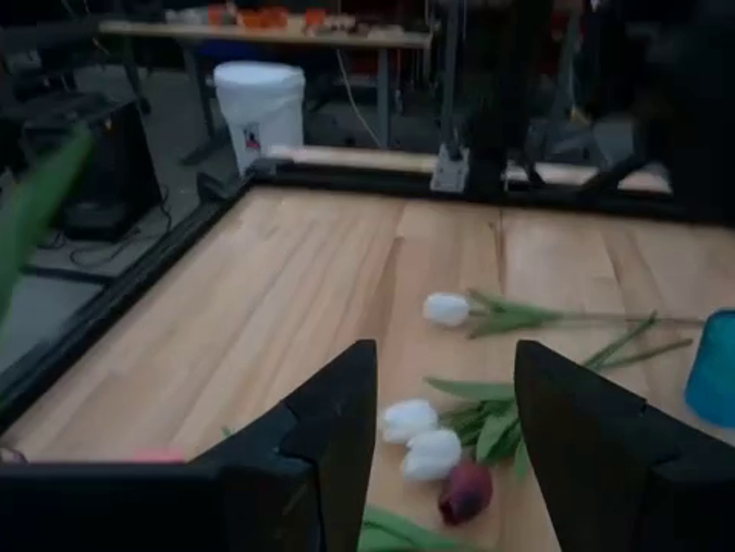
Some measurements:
> What's the distance from my viewpoint to point (339, 66)?
[A] 14.23 m [B] 3.39 m [C] 8.82 m [D] 5.47 m
B
> What's the camera's distance to point (57, 451)?
[A] 0.40 m [B] 0.19 m
A
> Which lies at a shorter distance from the camera: point (205, 431) or point (296, 321)?
[A] point (205, 431) [B] point (296, 321)
A
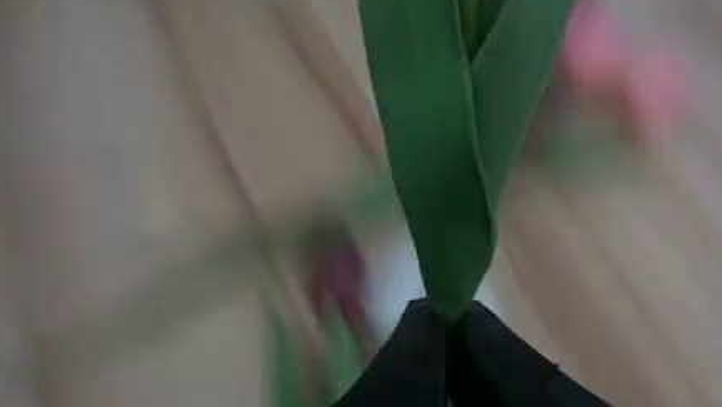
> What's the distance from my viewpoint to point (249, 267)?
[A] 0.17 m [B] 0.31 m [C] 0.57 m [D] 0.09 m
B
> What's the camera's distance to point (612, 125)?
[A] 0.23 m [B] 0.50 m [C] 0.33 m
C
> Which lies at a shorter distance from the camera: point (254, 44) or point (401, 219)?
[A] point (254, 44) [B] point (401, 219)
B
